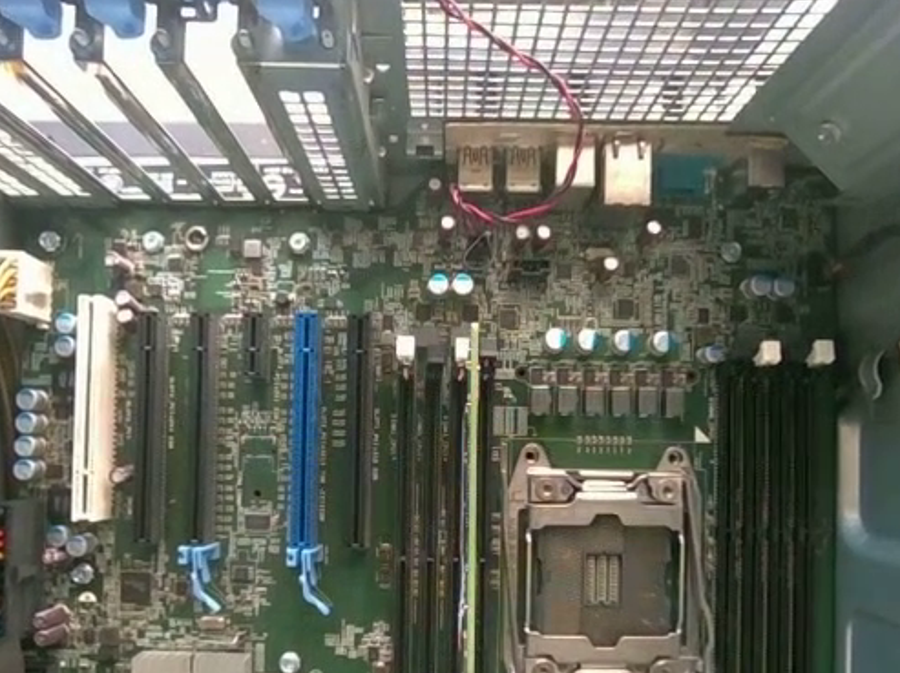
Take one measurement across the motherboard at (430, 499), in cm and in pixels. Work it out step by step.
True size ≈ 30.8 cm
Edge pixels: (48, 507), (833, 492)
Apparent size = sqrt((833 - 48)^2 + (507 - 492)^2) = 785 px
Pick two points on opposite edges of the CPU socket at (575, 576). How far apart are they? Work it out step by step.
True size ≈ 7.7 cm
Edge pixels: (504, 575), (703, 580)
Apparent size = sqrt((703 - 504)^2 + (580 - 575)^2) = 199 px
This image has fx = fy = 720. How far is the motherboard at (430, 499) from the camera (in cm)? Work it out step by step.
Distance from the camera = focal length * true size / apparent size = 720 * 30.8 / 785 = 28.2 cm
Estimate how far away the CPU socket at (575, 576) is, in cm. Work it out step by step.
Distance from the camera = focal length * true size / apparent size = 720 * 7.7 / 199 = 27.9 cm
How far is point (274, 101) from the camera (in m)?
0.195
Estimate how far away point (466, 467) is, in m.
0.273
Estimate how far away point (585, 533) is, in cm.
27.8
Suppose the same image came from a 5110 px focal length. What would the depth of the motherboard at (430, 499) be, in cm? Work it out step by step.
Distance from the camera = focal length * true size / apparent size = 5110 * 30.8 / 785 = 200.5 cm
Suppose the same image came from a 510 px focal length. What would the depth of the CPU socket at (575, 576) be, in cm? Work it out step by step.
Distance from the camera = focal length * true size / apparent size = 510 * 7.7 / 199 = 19.7 cm
